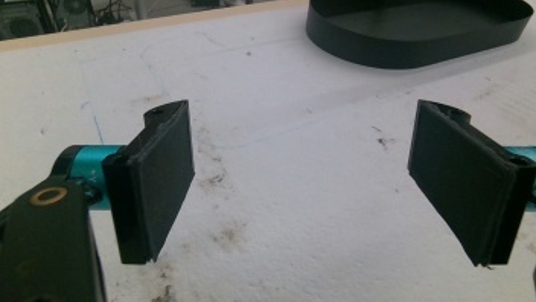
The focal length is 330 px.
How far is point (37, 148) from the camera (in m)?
0.213
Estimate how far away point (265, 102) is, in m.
0.264
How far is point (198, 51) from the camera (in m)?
0.325
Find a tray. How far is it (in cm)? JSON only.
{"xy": [407, 51], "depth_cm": 30.7}
